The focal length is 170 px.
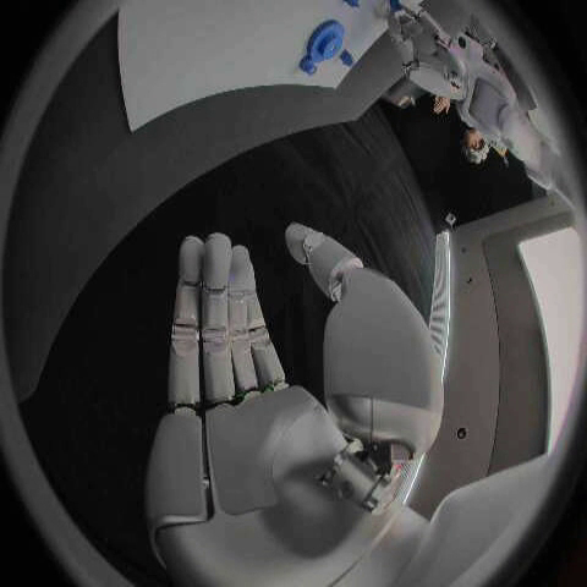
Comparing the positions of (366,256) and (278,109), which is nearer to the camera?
(278,109)

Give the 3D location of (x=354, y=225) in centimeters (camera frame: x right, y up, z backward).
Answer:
(37.8, 31.4, -88.8)

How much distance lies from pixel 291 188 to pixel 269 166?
5.10 inches

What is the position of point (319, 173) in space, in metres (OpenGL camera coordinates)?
(0.169, 0.530, -0.812)

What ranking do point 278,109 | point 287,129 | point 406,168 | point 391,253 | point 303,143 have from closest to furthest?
point 278,109 → point 287,129 → point 303,143 → point 391,253 → point 406,168

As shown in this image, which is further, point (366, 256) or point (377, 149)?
point (377, 149)

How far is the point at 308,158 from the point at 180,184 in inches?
31.04

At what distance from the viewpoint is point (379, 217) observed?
107.4 cm

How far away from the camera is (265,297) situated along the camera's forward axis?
56.5cm

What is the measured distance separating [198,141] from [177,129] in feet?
0.156

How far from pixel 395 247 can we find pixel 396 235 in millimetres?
123

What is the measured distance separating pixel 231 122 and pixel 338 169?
924 millimetres

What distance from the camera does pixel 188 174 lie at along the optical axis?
0.212 metres

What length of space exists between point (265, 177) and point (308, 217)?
0.779ft

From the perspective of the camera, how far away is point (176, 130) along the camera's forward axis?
0.416ft

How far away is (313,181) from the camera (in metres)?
0.778

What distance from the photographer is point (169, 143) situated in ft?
0.438

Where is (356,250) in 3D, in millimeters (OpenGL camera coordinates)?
(374, 191, -861)

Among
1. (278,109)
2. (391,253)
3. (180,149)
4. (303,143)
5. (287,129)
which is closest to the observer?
(180,149)

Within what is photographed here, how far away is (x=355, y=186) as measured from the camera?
972mm

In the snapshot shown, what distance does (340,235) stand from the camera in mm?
814

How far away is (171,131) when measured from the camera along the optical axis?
0.403ft

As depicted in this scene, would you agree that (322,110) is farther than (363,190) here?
No
